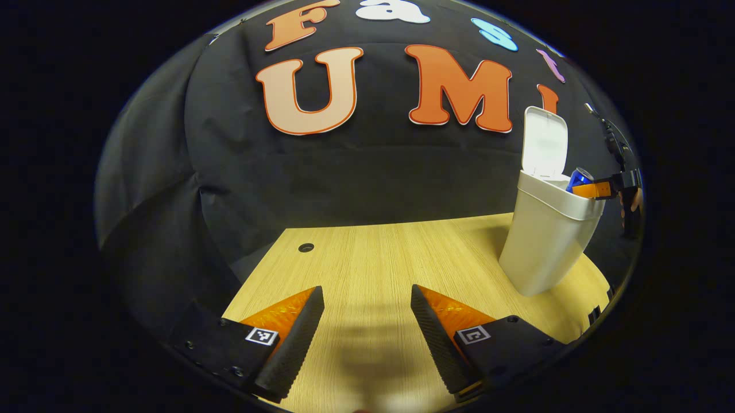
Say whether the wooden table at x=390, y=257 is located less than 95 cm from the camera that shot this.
Yep

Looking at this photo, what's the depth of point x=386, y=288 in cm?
40.4

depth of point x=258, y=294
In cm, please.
39.2

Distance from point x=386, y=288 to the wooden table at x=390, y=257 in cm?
11.7

